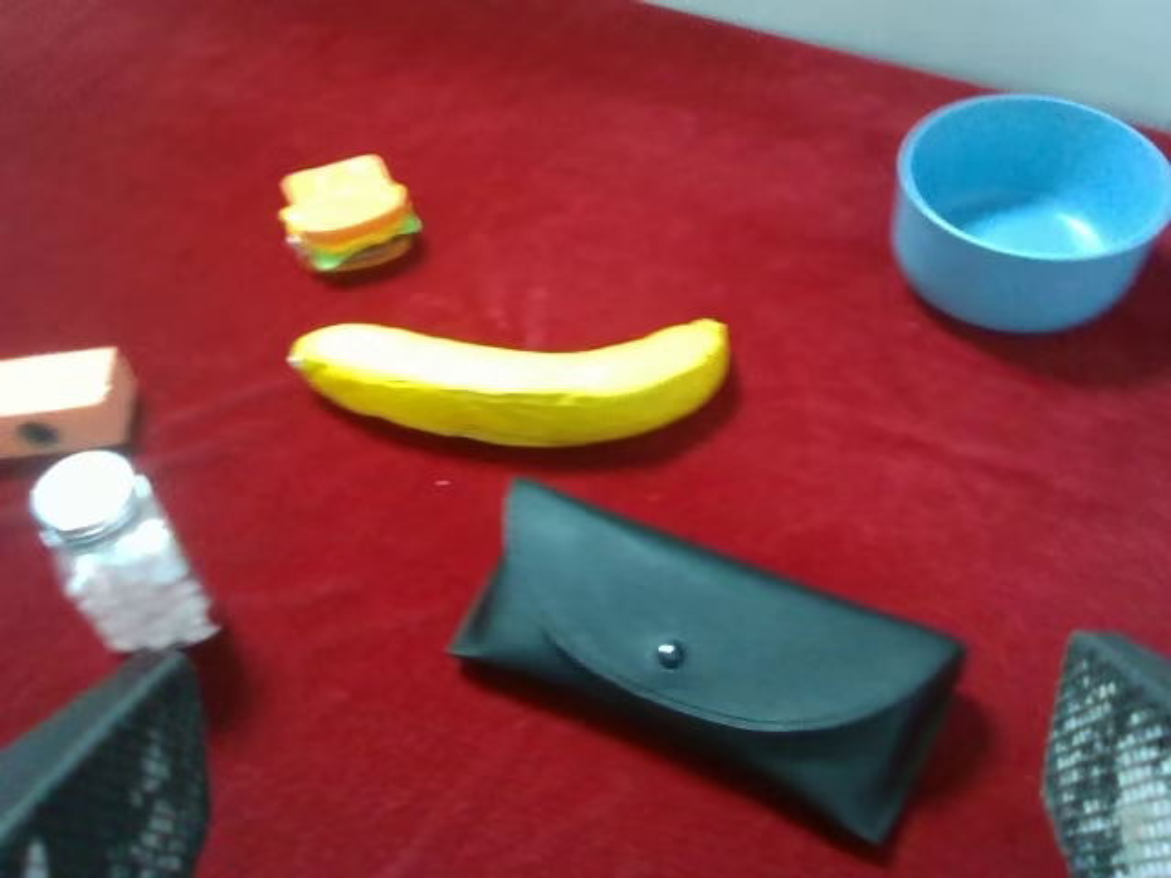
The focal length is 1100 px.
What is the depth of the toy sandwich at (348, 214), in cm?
52.0
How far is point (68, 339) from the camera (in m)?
0.528
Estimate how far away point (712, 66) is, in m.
0.642
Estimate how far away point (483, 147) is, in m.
0.605
